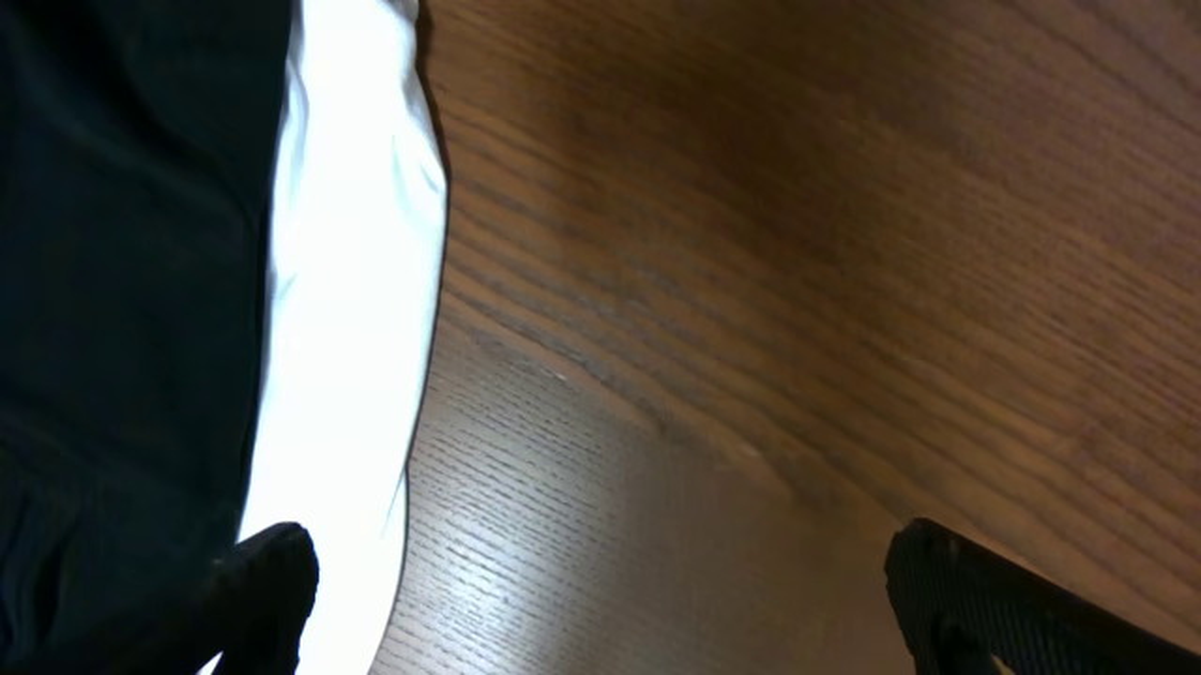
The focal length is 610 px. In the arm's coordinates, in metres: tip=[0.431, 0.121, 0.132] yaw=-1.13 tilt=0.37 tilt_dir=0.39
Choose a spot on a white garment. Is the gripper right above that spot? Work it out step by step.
White garment: pixel (361, 180)
Where the gripper would land: (594, 392)
Offset right in the image ~ -0.085 m
Offset up in the image ~ 0.079 m
Image right, in the arm's axes = (cos(yaw), sin(yaw)) = (cos(-1.13), sin(-1.13)) = (0.427, -0.904)
Image up, in the arm's axes = (-sin(yaw), cos(yaw)) = (0.904, 0.427)
Move = offset right * image right + offset up * image up = -0.085 * (0.427, -0.904) + 0.079 * (0.904, 0.427) = (0.035, 0.111) m
Target = tip + move = (0.431, 0.121) + (0.035, 0.111) = (0.466, 0.232) m
Distance to move = sqrt(0.035**2 + 0.111**2) = 0.116 m
Lined up (within 0.02 m)? 0.116 >= 0.02, so no
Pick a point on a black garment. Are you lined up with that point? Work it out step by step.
Black garment: pixel (139, 77)
Where the gripper would land: (594, 392)
Offset right in the image ~ -0.154 m
Offset up in the image ~ 0.110 m
Image right, in the arm's axes = (cos(yaw), sin(yaw)) = (cos(-1.13), sin(-1.13)) = (0.427, -0.904)
Image up, in the arm's axes = (-sin(yaw), cos(yaw)) = (0.904, 0.427)
Move = offset right * image right + offset up * image up = -0.154 * (0.427, -0.904) + 0.110 * (0.904, 0.427) = (0.034, 0.186) m
Target = tip + move = (0.431, 0.121) + (0.034, 0.186) = (0.465, 0.307) m
Distance to move = sqrt(0.034**2 + 0.186**2) = 0.189 m
Lined up (within 0.02 m)? 0.189 >= 0.02, so no
